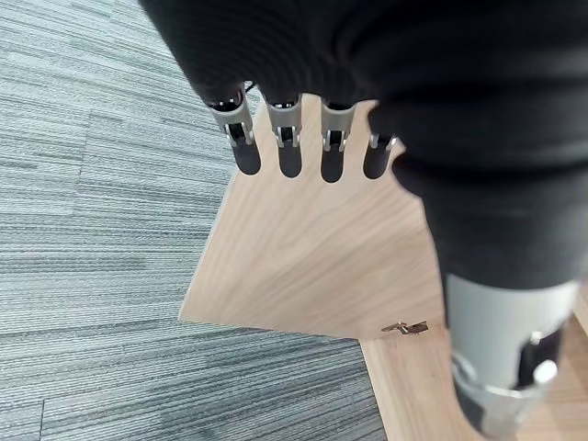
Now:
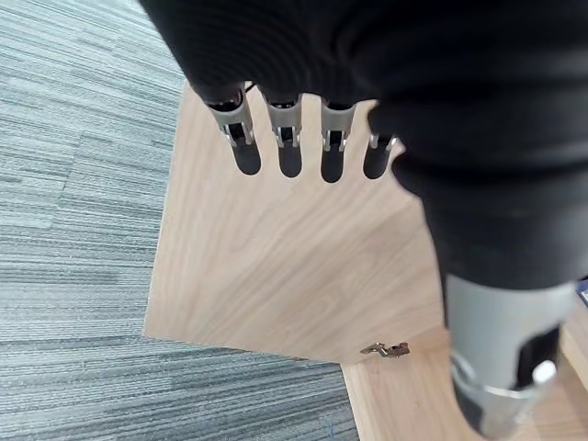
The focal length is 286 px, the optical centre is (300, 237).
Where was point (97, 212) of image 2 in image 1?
[117, 197]
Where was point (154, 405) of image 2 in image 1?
[192, 383]
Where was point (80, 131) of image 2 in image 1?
[88, 110]
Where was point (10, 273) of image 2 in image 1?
[40, 262]
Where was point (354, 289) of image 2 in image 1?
[388, 278]
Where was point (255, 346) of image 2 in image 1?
[283, 327]
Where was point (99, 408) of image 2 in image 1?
[142, 388]
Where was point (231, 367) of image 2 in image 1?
[258, 344]
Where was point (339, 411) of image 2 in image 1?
[359, 381]
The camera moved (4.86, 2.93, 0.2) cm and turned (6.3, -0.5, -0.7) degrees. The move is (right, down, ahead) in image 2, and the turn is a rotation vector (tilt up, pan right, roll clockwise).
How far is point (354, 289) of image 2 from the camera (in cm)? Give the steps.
Same point in image 1: (388, 278)
Lens distortion: small
With the camera's turn undone = (388, 278) rotated by (-6.3, 0.5, 0.7) degrees = (392, 312)
Parallax in x = 392 - 354 = 38 px
Pixels from centre = 392 - 300 = 92 px
Depth = (focal length × move right - pixels from centre × move ahead) / parallax = (286 × 4.86 - 92 × 0.2) / 38 = (1389.96 - 18.4) / 38 = 1371.56 / 38 = 36.1 cm
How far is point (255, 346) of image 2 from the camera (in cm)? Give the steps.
Same point in image 1: (283, 327)
Lens distortion: small
With the camera's turn undone = (283, 327) rotated by (-6.3, 0.5, 0.7) degrees = (283, 363)
Parallax in x = 283 - 255 = 28 px
Pixels from centre = 283 - 300 = -17 px
Depth = (focal length × move right - pixels from centre × move ahead) / parallax = (286 × 4.86 - (-17) × 0.2) / 28 = (1389.96 - (-3.4)) / 28 = 1393.36 / 28 = 49.8 cm
